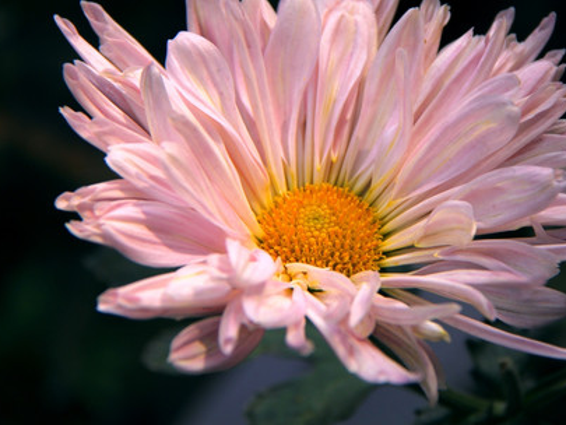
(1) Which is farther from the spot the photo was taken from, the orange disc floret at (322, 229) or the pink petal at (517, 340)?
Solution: The orange disc floret.
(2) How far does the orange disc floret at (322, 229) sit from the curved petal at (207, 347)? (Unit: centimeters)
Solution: 3.7 centimeters.
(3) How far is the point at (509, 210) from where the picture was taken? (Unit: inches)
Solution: 5.4 inches.
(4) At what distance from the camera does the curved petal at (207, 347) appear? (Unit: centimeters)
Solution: 13.0 centimeters.
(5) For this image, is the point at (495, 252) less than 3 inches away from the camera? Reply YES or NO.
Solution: NO.
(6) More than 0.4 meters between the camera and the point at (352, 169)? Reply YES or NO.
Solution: NO.
